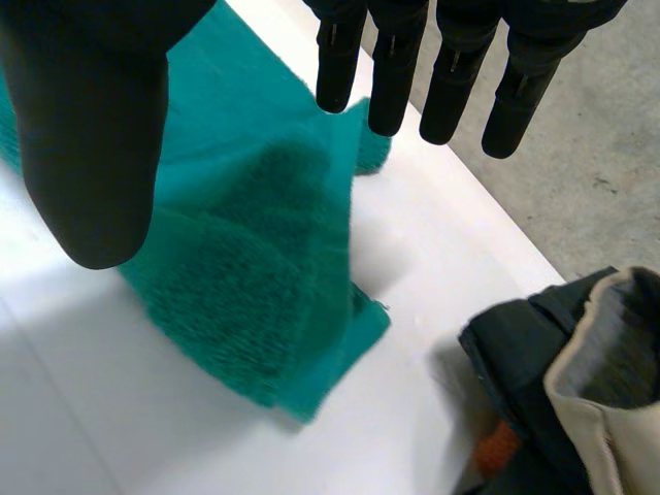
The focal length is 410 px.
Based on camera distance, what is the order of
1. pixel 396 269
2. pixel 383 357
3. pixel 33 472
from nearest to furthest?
pixel 33 472 < pixel 383 357 < pixel 396 269

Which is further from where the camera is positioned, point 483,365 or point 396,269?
point 396,269

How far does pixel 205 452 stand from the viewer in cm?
13.5

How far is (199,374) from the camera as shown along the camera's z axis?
14.6 cm

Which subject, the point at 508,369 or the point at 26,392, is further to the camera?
the point at 508,369

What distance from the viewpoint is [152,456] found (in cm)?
12.6

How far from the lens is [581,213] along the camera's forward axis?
1.663 feet

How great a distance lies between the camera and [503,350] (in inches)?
7.27

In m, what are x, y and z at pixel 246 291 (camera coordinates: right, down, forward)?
(-0.032, 0.019, 0.165)

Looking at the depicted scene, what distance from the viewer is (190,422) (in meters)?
0.137

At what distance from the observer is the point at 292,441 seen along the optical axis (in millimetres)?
154

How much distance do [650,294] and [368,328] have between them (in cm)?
17.2

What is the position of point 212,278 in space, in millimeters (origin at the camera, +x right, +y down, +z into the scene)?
(-45, 14, 161)

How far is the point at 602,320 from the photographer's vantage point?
0.694ft

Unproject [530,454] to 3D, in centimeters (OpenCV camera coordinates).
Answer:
(8.6, 8.9, 17.0)

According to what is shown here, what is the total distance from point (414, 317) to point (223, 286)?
0.420 ft

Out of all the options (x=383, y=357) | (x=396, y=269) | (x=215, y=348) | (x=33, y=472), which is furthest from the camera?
(x=396, y=269)

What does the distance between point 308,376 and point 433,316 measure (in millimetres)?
118

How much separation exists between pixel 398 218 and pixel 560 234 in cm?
32.2

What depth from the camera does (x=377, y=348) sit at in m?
0.208

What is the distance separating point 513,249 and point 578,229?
0.118m

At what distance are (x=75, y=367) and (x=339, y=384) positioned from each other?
10.3 cm

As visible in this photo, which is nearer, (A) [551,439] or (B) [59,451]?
(B) [59,451]
